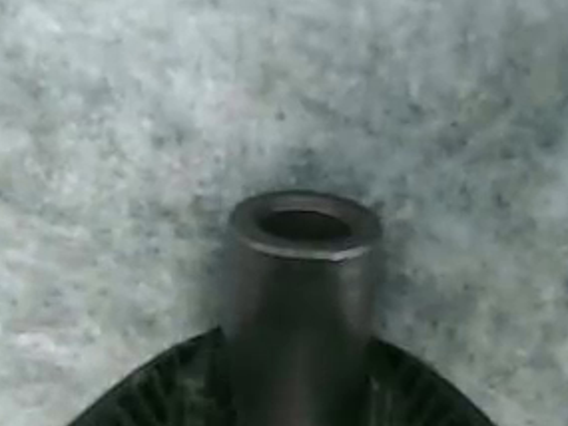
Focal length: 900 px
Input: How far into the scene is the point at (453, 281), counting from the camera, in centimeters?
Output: Its depth is about 11.5 centimeters.
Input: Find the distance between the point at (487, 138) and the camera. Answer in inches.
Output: 4.2 inches.
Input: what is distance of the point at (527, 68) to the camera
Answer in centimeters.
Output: Approximately 10.4 centimeters.
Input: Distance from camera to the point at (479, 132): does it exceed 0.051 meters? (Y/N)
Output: Y
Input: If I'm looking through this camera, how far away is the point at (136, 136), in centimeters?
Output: Its depth is about 11.2 centimeters.
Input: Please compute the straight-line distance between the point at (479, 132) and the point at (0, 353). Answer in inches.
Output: About 2.8 inches.
